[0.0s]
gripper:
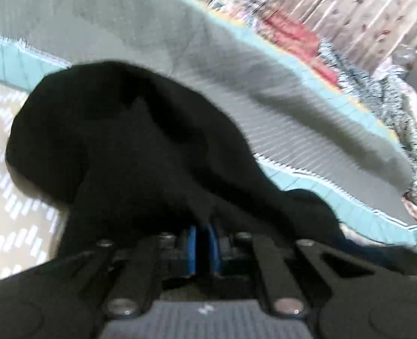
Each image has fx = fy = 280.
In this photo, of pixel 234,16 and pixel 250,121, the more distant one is pixel 234,16.
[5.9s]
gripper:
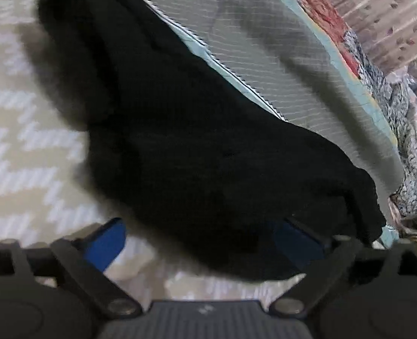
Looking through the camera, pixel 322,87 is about twenty-one inches away.
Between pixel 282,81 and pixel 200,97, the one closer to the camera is pixel 200,97.
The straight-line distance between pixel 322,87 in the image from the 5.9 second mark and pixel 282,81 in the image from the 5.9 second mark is five inches.
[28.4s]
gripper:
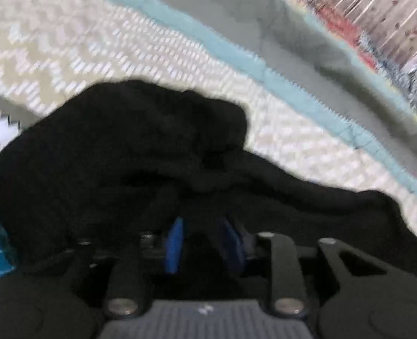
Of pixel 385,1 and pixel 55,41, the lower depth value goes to pixel 55,41.
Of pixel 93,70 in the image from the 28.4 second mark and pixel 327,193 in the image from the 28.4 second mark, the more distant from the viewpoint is pixel 327,193 in the image from the 28.4 second mark.
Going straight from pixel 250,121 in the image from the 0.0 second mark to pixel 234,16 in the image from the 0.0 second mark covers twelve inches.
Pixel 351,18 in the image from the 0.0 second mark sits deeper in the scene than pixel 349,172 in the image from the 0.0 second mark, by twenty inches.
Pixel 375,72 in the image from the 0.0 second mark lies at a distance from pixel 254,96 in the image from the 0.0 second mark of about thirty-eight inches.
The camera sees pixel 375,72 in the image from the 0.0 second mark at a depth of forty-four inches.
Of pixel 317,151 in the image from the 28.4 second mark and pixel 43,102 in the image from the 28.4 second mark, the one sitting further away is pixel 317,151 in the image from the 28.4 second mark.
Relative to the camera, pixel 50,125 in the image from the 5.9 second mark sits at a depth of six inches.
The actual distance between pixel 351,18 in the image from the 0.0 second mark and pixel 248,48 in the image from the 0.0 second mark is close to thirty-eight inches.
